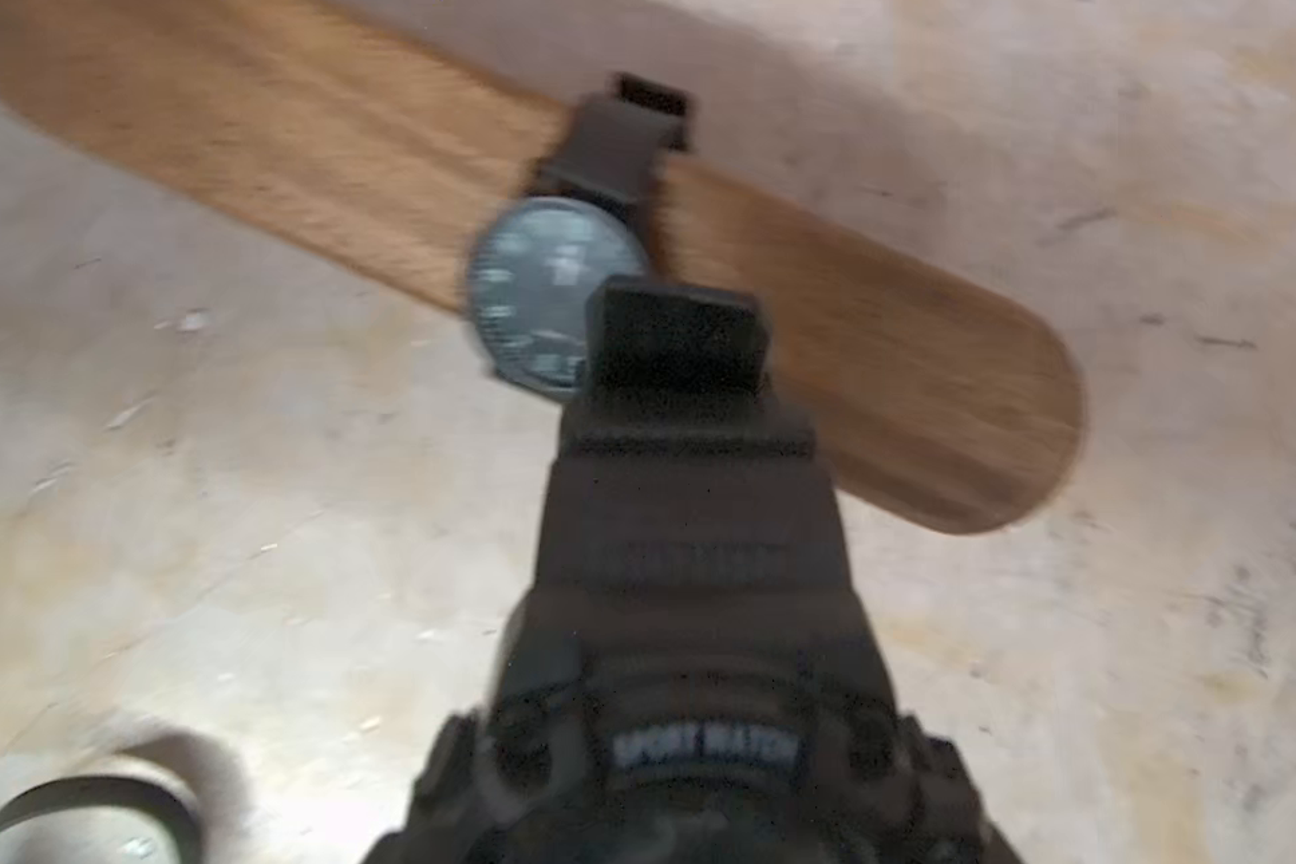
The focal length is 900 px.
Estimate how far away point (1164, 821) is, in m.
0.27
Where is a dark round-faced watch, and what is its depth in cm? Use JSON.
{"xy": [565, 239], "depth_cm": 17.7}
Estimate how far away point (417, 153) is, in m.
0.19
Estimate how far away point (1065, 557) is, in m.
0.27
